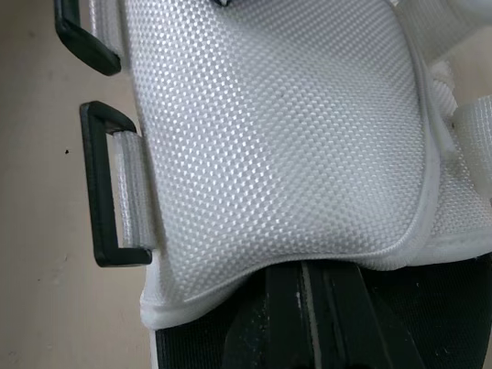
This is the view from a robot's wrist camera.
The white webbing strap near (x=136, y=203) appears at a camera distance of 73 millimetres.
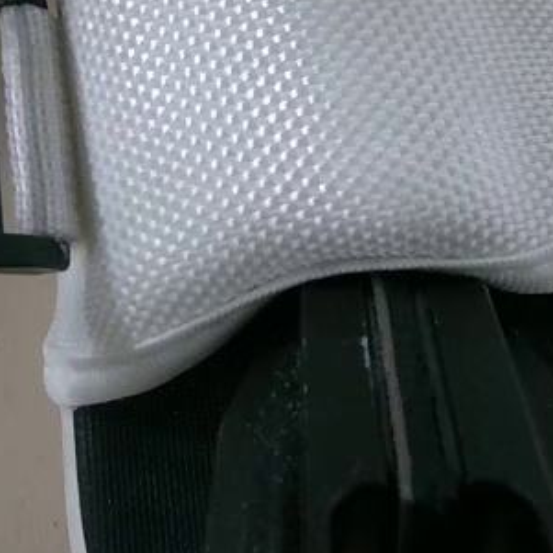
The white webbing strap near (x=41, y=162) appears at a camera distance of 78 millimetres.
